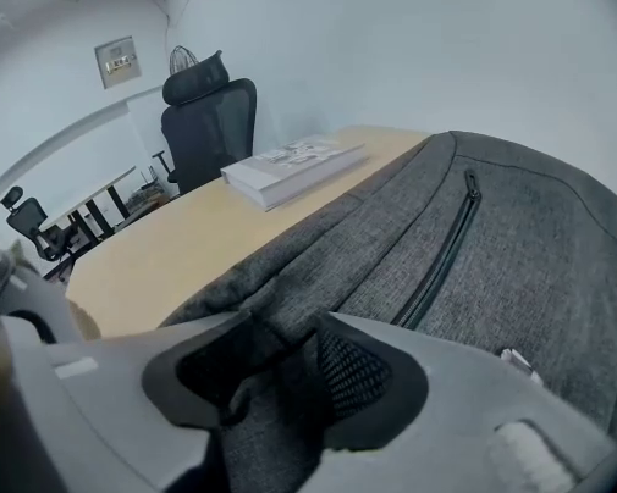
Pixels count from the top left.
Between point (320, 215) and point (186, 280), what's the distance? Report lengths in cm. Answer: About 16.3 centimeters
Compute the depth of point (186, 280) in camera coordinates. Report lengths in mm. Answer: About 180 millimeters
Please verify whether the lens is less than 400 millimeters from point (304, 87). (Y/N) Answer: N
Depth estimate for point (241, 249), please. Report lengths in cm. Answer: About 20.9 centimeters
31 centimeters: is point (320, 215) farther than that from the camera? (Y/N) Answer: N
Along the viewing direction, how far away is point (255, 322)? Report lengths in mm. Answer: About 108 millimeters
